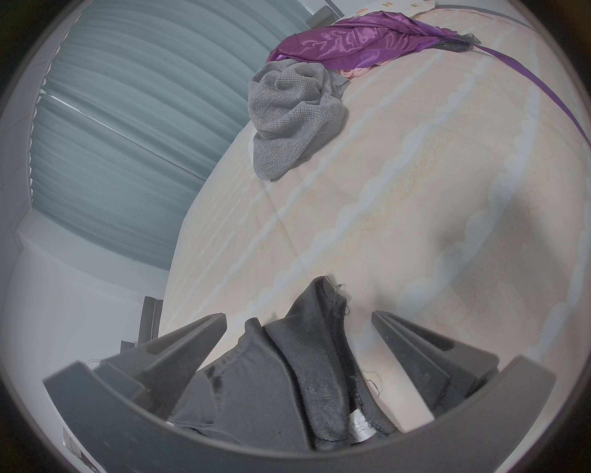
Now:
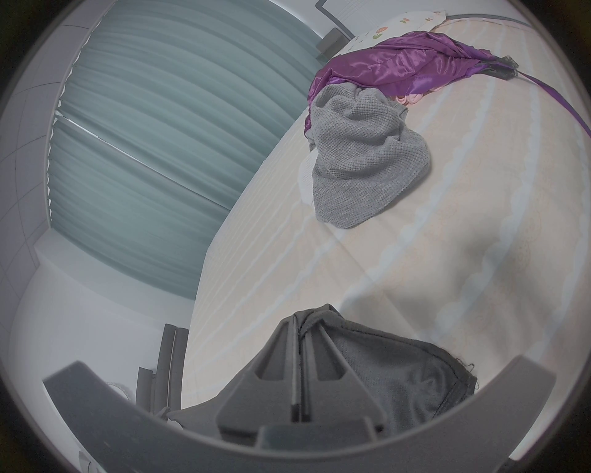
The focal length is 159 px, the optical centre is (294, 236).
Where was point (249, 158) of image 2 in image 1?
[228, 129]
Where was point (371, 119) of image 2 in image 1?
[292, 88]
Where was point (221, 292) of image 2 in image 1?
[188, 252]
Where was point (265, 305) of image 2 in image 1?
[214, 252]
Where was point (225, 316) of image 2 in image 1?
[189, 271]
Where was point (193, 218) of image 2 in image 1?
[170, 189]
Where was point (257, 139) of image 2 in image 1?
[236, 110]
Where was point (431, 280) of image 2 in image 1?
[315, 211]
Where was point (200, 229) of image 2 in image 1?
[177, 200]
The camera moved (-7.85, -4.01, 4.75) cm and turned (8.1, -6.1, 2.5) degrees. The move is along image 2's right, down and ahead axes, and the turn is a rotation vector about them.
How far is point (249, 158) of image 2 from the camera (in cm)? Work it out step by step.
Same point in image 1: (228, 129)
Lens distortion: too large to triangulate
Estimated depth ≈ 120.0 cm
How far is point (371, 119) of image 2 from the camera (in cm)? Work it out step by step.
Same point in image 1: (292, 88)
Lens distortion: too large to triangulate
Estimated depth ≈ 14.5 cm
